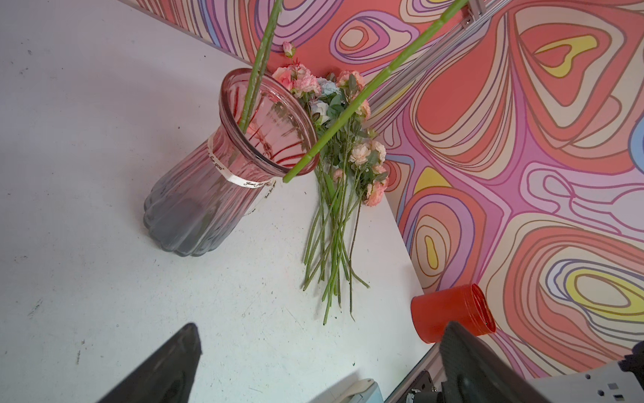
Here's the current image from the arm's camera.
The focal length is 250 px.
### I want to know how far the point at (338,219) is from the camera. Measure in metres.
0.56 metres

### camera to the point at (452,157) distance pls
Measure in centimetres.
75 centimetres

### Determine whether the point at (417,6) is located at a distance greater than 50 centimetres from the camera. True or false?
true

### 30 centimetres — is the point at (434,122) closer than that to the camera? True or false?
false

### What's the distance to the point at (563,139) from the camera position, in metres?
0.59 metres

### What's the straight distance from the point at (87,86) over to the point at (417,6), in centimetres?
73 centimetres

